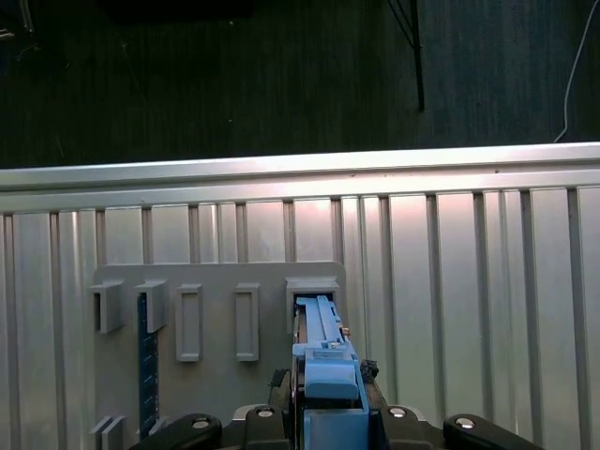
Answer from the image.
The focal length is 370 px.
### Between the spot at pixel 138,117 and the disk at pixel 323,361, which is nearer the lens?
the disk at pixel 323,361

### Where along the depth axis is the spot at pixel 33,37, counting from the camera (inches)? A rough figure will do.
40 inches

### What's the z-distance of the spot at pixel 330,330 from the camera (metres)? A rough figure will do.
0.18 metres

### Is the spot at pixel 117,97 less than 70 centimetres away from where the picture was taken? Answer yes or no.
no

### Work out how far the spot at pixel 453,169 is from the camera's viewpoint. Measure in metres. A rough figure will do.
0.31 metres

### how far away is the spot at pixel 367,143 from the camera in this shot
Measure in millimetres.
1128 millimetres

